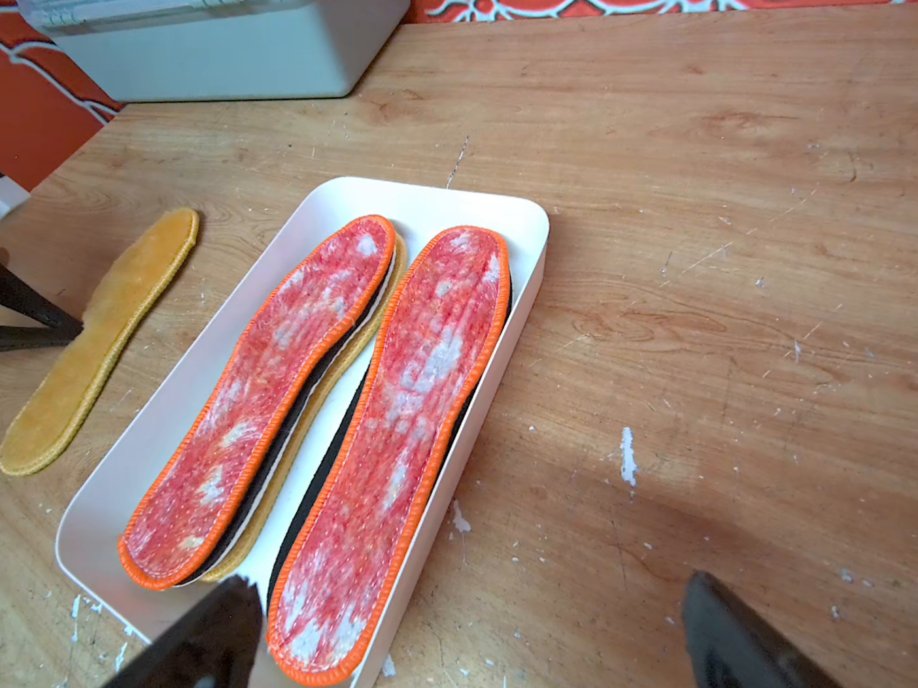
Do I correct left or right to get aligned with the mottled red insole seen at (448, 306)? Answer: Left.
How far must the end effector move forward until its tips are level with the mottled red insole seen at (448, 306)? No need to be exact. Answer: 7 in.
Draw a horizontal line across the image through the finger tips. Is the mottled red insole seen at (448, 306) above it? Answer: Yes.
